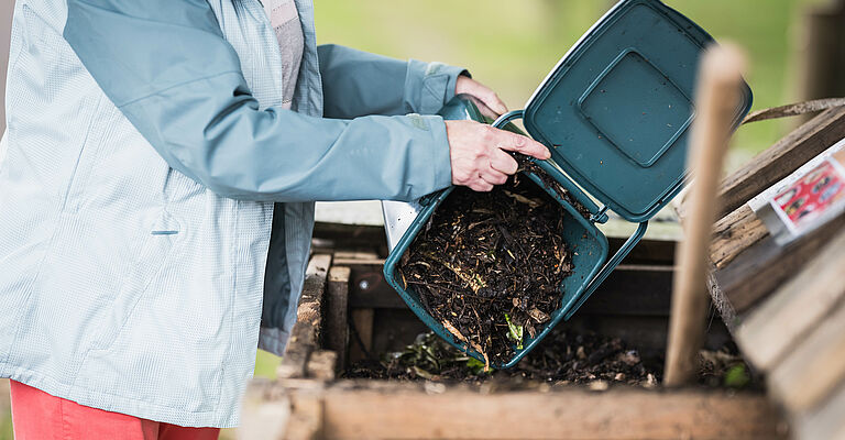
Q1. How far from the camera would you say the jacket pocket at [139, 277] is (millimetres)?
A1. Estimated at 1680 mm.

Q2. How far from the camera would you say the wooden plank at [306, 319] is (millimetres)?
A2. Estimated at 1744 mm.

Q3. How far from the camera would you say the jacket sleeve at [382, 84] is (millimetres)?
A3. Estimated at 2071 mm.

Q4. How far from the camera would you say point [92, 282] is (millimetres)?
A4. Estimated at 1679 mm.

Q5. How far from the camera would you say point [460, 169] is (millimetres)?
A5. Estimated at 1638 mm.

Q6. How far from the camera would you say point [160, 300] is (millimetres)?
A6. Estimated at 1684 mm.

